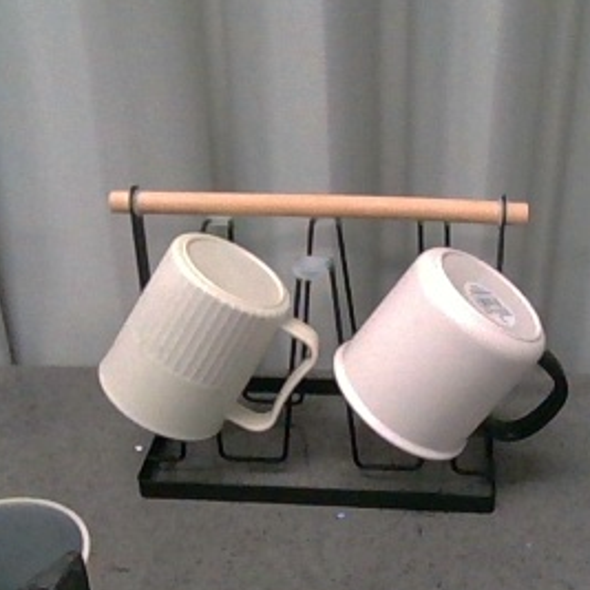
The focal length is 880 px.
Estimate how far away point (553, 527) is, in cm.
53.9
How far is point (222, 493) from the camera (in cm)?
55.8
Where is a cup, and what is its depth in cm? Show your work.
Position in the image: (454, 339)
Opposite edges: (385, 437), (524, 298)
Span in pixels = √((524 - 385)² + (437 - 298)²) = 197 px
Actual span ≈ 11.2 cm
Depth = focal length × actual span / span in pixels = 880 × 11.2 / 197 = 50.0 cm
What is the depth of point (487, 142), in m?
0.618
